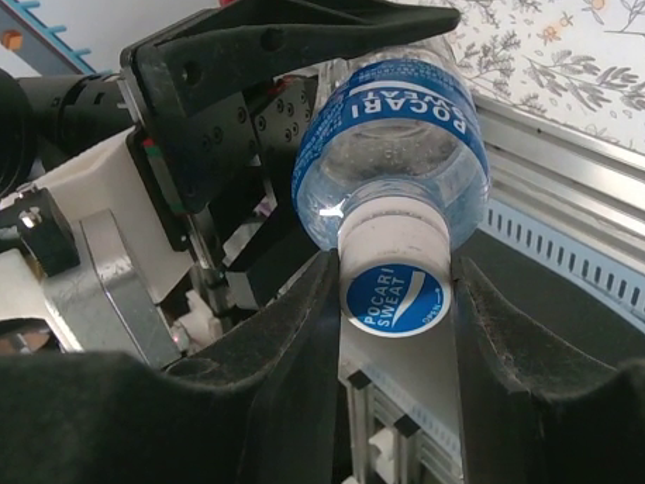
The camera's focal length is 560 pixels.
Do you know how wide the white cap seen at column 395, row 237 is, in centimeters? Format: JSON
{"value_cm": 2.6}
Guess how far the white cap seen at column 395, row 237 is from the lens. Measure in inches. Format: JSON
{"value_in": 5.3}
